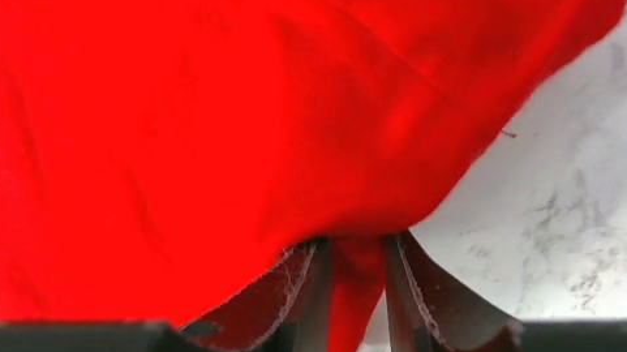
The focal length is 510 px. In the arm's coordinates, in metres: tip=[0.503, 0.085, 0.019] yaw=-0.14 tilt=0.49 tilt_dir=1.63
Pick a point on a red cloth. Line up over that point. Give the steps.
Red cloth: pixel (226, 55)
Spot straight below the gripper: (357, 231)
Error right in the image ≈ -0.033 m
Error up in the image ≈ 0.051 m
Image right, in the arm's axes = (cos(yaw), sin(yaw)) = (cos(-0.14), sin(-0.14)) = (0.990, -0.140)
Image up, in the arm's axes = (-sin(yaw), cos(yaw)) = (0.140, 0.990)
Move = error right × image right + error up × image up = -0.033 × (0.990, -0.140) + 0.051 × (0.140, 0.990) = (-0.026, 0.055) m
Goal = tip + move = (0.503, 0.085) + (-0.026, 0.055) = (0.477, 0.140) m
Distance to move = √((-0.026)² + 0.055²) = 0.061 m
Already lined up (within 0.02 m)? 0.061 ≥ 0.02, so no
